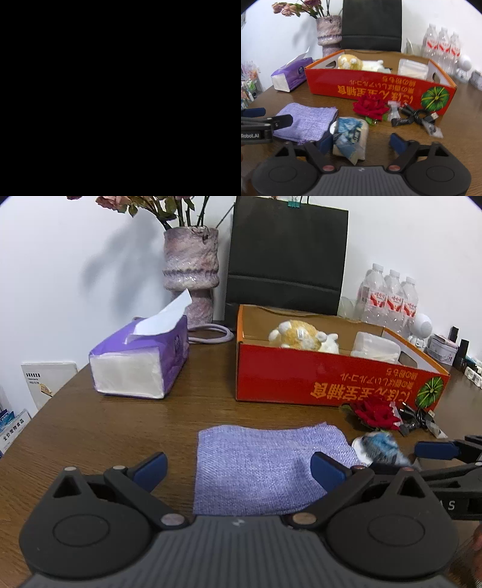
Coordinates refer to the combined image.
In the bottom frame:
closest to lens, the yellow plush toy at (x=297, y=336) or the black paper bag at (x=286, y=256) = yellow plush toy
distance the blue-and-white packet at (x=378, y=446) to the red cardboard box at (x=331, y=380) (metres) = 0.09
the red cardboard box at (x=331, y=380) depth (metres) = 0.24
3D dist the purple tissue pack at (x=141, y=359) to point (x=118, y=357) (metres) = 0.03
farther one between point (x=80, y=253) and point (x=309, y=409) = point (x=80, y=253)
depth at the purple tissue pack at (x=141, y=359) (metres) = 0.22
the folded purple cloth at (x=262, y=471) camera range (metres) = 0.16
